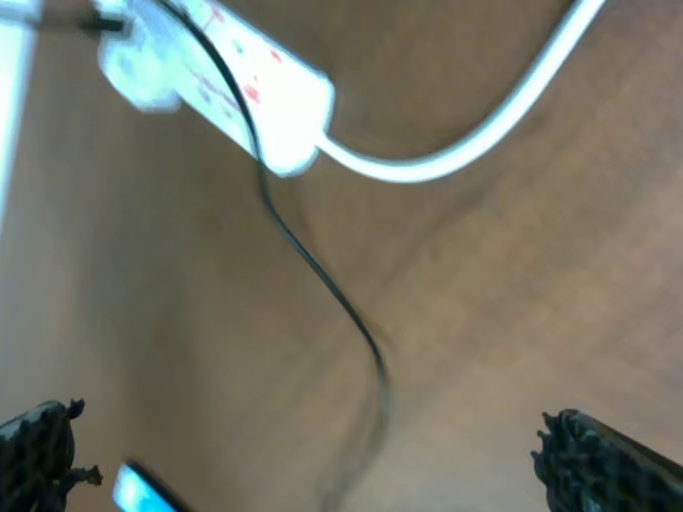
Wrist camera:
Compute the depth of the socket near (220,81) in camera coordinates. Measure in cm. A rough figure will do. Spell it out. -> Thirty-two centimetres.
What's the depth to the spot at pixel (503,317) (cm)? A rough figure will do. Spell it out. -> Thirty centimetres.
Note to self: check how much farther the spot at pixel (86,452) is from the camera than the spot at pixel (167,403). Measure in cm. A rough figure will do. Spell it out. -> Nine centimetres.
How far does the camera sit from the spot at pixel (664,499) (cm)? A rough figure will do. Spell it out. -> Seven centimetres.
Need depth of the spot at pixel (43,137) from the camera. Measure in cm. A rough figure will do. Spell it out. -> Forty-six centimetres.
